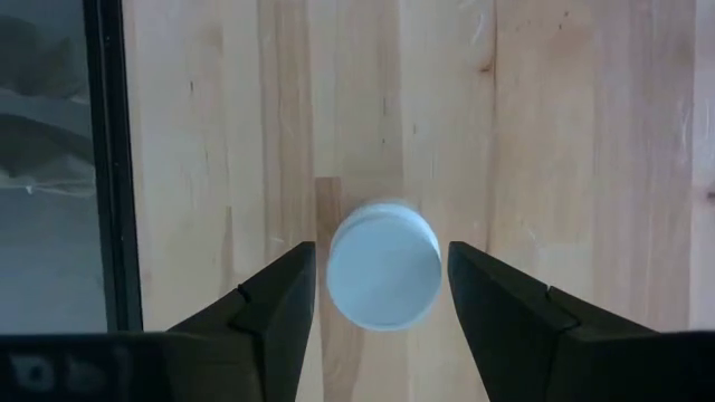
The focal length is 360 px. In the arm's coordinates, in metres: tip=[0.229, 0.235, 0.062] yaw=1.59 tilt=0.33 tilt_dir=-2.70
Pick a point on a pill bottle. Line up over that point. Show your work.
Pill bottle: pixel (383, 265)
Going straight down, the gripper lands at: (391, 263)
Error right in the image ≈ -0.002 m
Error up in the image ≈ 0.001 m
Image right, in the arm's axes = (cos(yaw), sin(yaw)) = (cos(1.59), sin(1.59)) = (-0.019, 1.000)
Image up, in the arm's axes = (-sin(yaw), cos(yaw)) = (-1.000, -0.019)
Move = error right × image right + error up × image up = -0.002 × (-0.019, 1.000) + 0.001 × (-1.000, -0.019) = (-0.001, -0.002) m
Target = tip + move = (0.229, 0.235) + (-0.001, -0.002) = (0.228, 0.233) m
Length of the move = √((-0.001)² + (-0.002)²) = 0.002 m
Lined up already (within 0.02 m)? 0.002 < 0.02, so yes
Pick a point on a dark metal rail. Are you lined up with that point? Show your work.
Dark metal rail: pixel (108, 168)
Going straight down, the gripper lands at: (391, 263)
Error right in the image ≈ -0.149 m
Error up in the image ≈ 0.032 m
Image right, in the arm's axes = (cos(yaw), sin(yaw)) = (cos(1.59), sin(1.59)) = (-0.019, 1.000)
Image up, in the arm's axes = (-sin(yaw), cos(yaw)) = (-1.000, -0.019)
Move = error right × image right + error up × image up = -0.149 × (-0.019, 1.000) + 0.032 × (-1.000, -0.019) = (-0.029, -0.150) m
Target = tip + move = (0.229, 0.235) + (-0.029, -0.150) = (0.200, 0.085) m
Length of the move = √((-0.029)² + (-0.150)²) = 0.153 m
Lined up (within 0.02 m)? 0.153 ≥ 0.02, so no
